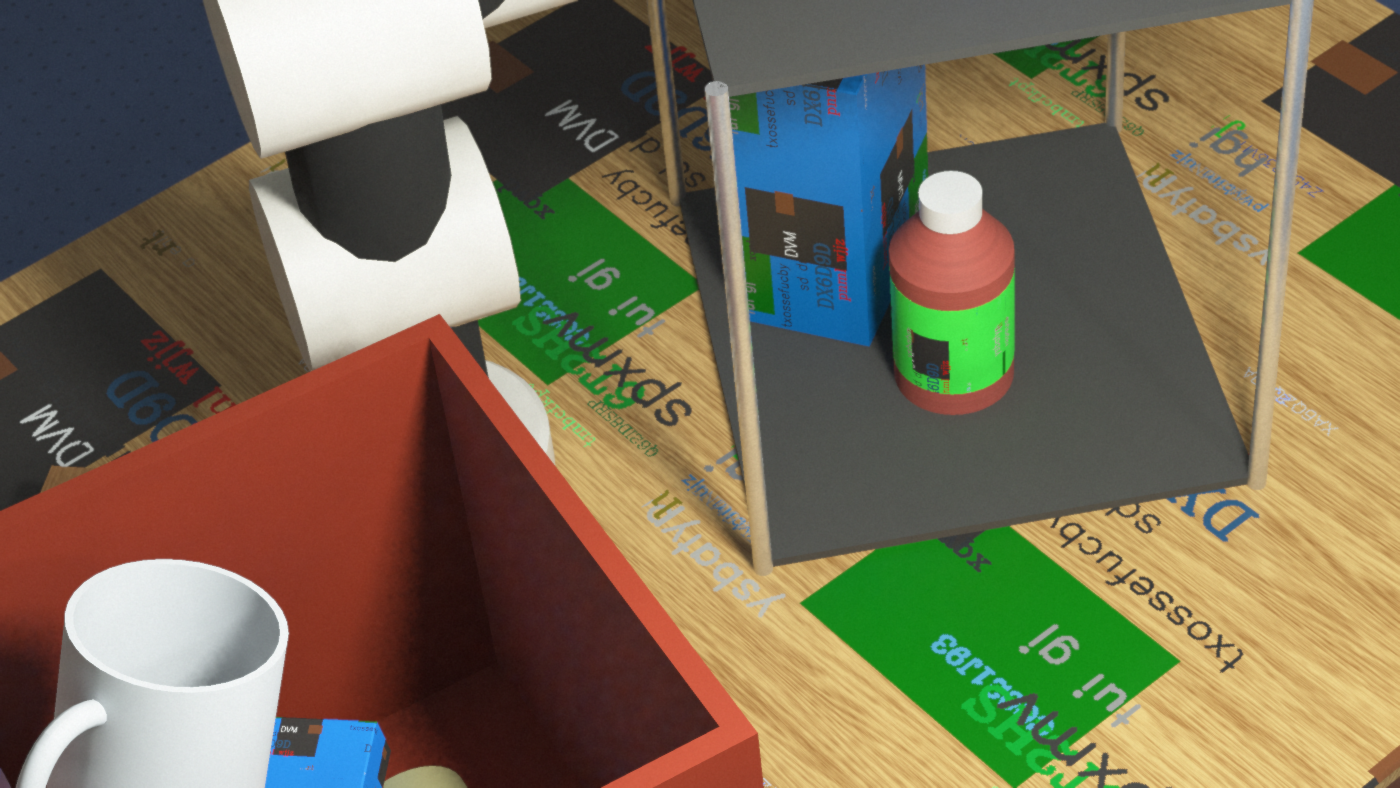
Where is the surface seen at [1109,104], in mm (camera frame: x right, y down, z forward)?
(223, -158, 1537)

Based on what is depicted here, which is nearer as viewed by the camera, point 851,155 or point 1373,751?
point 1373,751

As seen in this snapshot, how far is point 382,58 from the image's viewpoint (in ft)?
3.733

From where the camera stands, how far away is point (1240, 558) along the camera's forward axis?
1.336 metres

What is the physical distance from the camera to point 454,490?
123.5 centimetres

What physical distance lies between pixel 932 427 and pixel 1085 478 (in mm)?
82

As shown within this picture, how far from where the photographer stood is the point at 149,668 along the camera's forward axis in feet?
3.571

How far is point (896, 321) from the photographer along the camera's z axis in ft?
4.551

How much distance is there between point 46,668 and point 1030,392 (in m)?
0.513

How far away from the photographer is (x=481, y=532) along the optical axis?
4.055 ft

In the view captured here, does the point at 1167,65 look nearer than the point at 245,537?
No

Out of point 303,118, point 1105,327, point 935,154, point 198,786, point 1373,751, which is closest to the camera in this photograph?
point 198,786

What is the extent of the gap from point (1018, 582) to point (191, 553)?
1.306 ft

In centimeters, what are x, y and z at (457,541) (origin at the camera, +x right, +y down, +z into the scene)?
(-10.8, 6.6, 125.7)

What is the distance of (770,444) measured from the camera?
1403mm

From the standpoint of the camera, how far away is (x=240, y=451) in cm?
115.3

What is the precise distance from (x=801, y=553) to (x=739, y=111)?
0.705 ft
